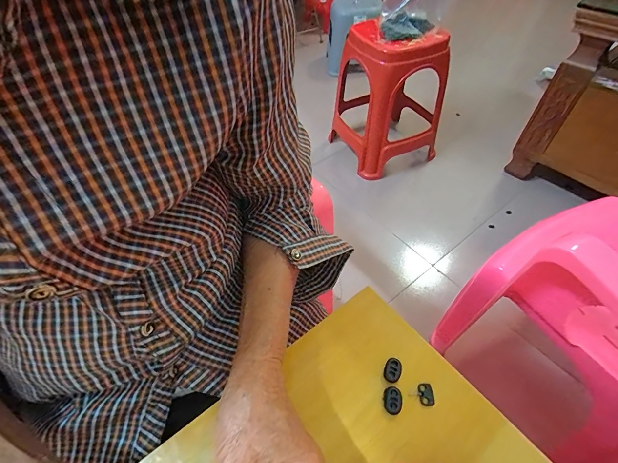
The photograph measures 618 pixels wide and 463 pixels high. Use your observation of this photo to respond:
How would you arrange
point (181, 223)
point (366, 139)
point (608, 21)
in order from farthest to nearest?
point (366, 139), point (608, 21), point (181, 223)

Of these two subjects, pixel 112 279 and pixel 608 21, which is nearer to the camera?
pixel 112 279

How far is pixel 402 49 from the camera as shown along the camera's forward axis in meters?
0.853

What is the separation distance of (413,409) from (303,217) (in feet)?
0.690

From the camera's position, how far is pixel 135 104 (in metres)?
0.165

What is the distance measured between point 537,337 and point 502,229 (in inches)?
12.88

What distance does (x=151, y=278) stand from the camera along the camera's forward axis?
26.6 centimetres

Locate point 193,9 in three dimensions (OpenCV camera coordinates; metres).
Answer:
(-0.057, -0.109, 0.156)

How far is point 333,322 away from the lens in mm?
320

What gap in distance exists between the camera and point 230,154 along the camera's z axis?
0.255 m

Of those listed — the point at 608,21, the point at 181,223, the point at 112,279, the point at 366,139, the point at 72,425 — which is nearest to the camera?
the point at 112,279

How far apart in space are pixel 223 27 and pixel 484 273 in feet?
1.910

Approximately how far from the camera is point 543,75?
1.326 m

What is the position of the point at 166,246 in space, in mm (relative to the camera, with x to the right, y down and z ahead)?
(-102, 11, 227)

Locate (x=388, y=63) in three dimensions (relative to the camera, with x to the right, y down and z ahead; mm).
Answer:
(215, -457, 863)

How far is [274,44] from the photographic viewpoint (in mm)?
201

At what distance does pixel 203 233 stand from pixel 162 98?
0.368 feet

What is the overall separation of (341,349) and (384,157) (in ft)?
2.890

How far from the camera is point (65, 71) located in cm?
14.0

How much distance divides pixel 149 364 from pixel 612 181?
1.239 m

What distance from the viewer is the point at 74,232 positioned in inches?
6.28

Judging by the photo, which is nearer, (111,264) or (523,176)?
(111,264)
